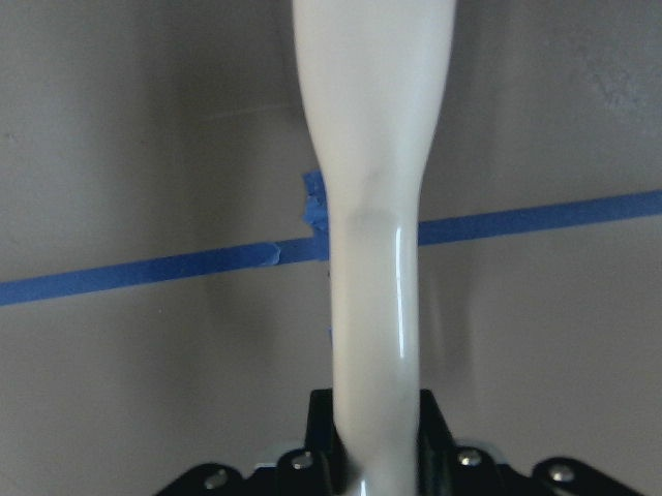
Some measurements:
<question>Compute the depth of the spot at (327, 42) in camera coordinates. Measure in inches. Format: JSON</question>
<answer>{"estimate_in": 4.3}</answer>
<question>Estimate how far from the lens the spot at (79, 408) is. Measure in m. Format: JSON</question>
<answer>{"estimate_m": 0.217}</answer>
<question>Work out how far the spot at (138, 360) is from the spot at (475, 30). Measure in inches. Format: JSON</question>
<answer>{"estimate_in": 7.3}</answer>
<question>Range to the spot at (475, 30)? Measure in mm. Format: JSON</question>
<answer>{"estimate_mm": 159}</answer>
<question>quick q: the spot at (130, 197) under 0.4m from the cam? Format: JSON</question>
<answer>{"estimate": true}</answer>
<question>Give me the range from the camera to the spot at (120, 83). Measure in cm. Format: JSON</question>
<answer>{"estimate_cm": 16.5}</answer>
